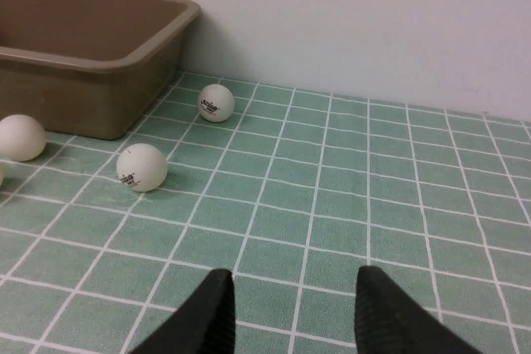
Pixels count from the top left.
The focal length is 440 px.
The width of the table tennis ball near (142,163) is 39 mm.
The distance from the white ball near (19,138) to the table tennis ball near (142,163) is 112 mm.
